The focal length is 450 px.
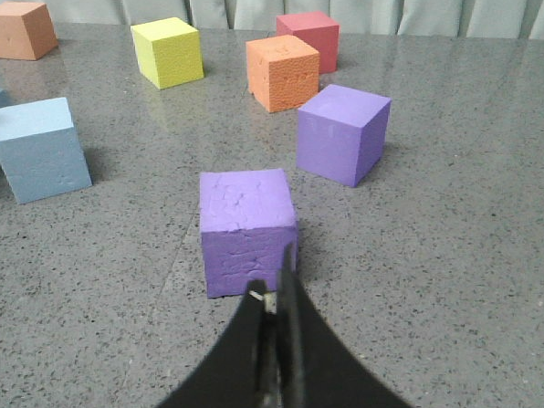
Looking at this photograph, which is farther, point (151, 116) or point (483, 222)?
point (151, 116)

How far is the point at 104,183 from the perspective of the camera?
0.397 m

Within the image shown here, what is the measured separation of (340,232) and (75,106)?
347 millimetres

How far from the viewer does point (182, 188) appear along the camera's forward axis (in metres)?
0.389

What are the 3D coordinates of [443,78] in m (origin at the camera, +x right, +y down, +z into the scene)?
(0.212, -0.157, 0.560)

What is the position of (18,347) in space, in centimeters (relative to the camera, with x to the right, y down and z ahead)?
(-15.1, 8.5, 27.1)

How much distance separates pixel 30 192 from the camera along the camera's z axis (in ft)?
1.218

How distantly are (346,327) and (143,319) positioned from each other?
4.99 inches

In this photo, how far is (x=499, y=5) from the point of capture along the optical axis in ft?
2.109

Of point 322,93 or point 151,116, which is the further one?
point 151,116

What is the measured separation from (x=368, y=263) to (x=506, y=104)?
30.6 centimetres

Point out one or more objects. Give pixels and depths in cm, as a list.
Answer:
- purple cube [246,230]: 26.5 cm

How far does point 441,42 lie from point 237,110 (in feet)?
1.148

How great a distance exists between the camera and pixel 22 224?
1.165 feet

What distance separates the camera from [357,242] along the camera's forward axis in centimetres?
33.8

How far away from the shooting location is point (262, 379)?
0.262ft

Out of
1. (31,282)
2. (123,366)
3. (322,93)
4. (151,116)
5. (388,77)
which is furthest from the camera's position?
(388,77)

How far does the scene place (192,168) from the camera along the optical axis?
1.357ft
